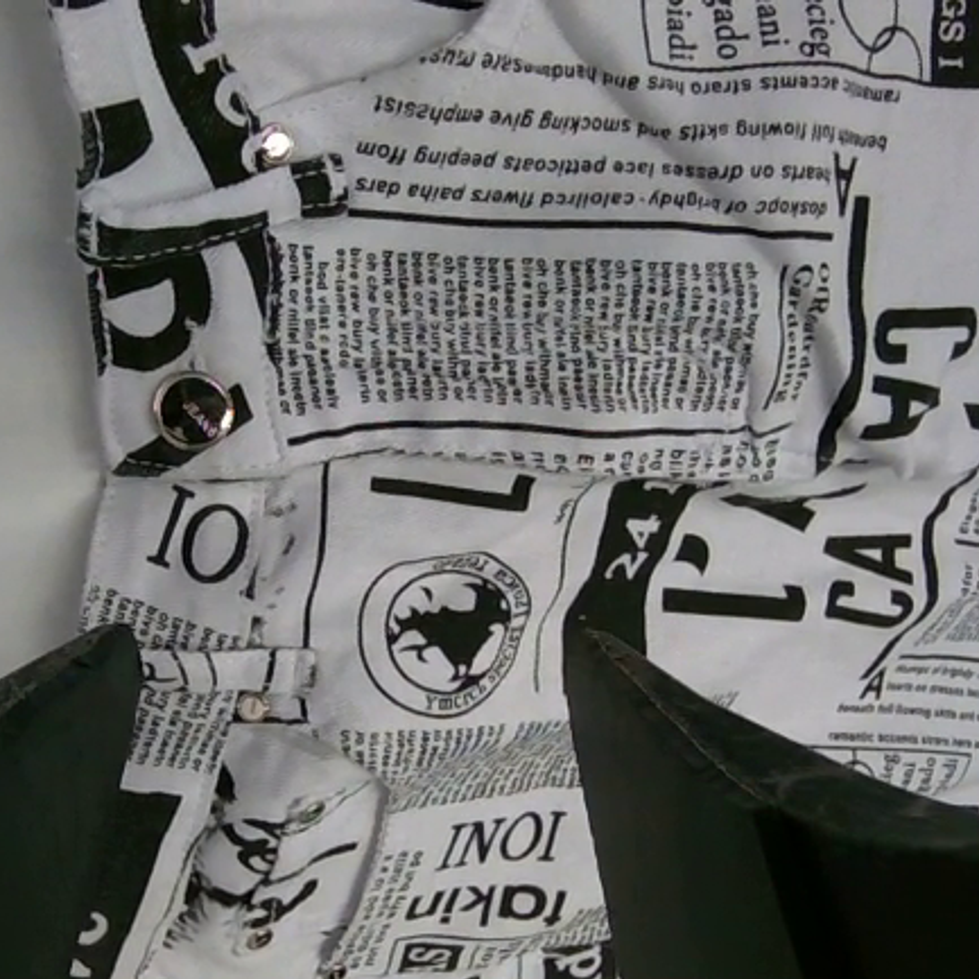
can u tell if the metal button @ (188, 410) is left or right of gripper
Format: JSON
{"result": "left"}
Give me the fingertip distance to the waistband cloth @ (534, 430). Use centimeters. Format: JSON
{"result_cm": 9.0}
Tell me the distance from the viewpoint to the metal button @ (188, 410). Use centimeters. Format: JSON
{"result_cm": 19.7}
